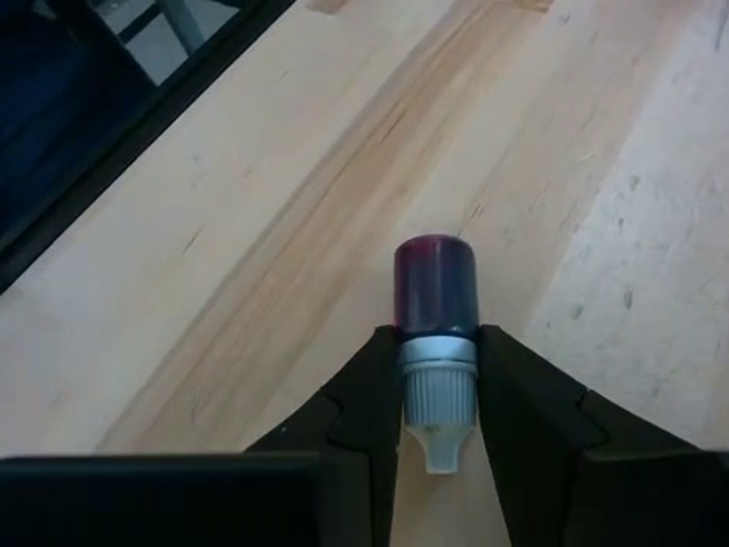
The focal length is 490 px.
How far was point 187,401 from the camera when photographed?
0.411ft

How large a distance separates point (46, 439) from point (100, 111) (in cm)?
42.1

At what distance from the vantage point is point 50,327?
146 mm

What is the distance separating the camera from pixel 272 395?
0.396 ft

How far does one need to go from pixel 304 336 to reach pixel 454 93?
0.293 ft

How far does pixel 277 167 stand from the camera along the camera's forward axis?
0.156 m

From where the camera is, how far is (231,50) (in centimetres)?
19.1

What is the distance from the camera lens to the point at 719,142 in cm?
12.4

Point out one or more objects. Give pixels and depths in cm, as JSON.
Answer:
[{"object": "bottle", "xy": [436, 328], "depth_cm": 10.0}]

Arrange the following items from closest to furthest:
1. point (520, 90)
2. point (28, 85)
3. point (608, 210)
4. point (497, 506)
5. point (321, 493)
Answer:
point (321, 493) < point (497, 506) < point (608, 210) < point (520, 90) < point (28, 85)

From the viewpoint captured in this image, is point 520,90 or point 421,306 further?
point 520,90

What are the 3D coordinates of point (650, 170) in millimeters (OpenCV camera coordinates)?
(76, -27, 125)

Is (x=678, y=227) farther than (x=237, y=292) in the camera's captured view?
No

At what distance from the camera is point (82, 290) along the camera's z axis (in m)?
0.150

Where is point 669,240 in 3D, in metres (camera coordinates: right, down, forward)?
(0.074, -0.008, 0.115)

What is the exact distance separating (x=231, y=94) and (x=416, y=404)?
0.440 ft

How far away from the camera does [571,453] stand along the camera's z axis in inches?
2.33

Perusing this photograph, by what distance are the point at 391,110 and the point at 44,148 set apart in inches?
15.47
